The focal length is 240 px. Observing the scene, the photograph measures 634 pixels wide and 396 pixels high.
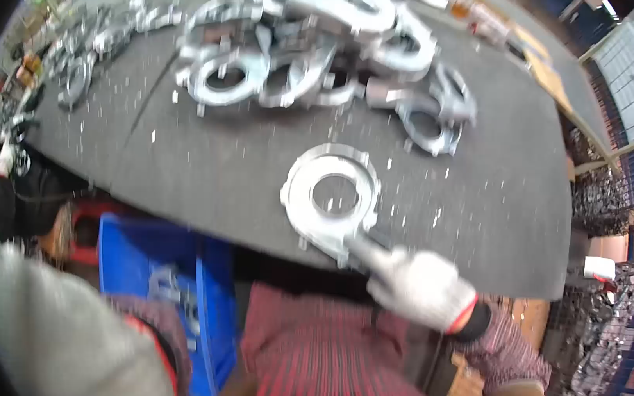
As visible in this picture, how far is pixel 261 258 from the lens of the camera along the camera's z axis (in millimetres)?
571

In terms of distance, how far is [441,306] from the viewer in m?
0.231

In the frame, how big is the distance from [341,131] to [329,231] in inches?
7.22

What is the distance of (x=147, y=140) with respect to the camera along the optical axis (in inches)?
15.99

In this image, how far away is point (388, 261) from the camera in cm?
28.7

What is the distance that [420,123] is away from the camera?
472mm

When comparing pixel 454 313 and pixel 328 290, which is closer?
pixel 454 313

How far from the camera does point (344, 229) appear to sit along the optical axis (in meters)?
0.391

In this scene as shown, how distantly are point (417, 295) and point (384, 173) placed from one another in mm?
230

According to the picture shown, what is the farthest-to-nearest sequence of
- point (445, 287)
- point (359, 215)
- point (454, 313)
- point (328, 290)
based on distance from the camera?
point (328, 290)
point (359, 215)
point (445, 287)
point (454, 313)

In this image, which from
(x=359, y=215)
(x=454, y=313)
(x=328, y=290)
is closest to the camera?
(x=454, y=313)

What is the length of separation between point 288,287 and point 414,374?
3.499 ft

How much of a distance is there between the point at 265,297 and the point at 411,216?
0.369 metres

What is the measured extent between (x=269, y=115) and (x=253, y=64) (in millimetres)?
111

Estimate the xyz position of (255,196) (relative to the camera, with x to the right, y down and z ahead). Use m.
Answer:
(-0.105, -0.002, 0.402)

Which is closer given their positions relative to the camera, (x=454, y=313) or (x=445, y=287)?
(x=454, y=313)

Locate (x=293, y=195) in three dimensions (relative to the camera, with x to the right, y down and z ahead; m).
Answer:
(-0.038, -0.004, 0.393)

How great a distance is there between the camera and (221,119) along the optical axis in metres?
0.423

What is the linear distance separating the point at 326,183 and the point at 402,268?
0.631 feet

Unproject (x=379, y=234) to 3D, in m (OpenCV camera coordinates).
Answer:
(0.102, 0.059, 0.383)

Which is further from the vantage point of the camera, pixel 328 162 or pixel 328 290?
pixel 328 290

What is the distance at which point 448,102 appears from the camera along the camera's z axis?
0.374 metres

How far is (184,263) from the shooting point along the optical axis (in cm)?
77.2
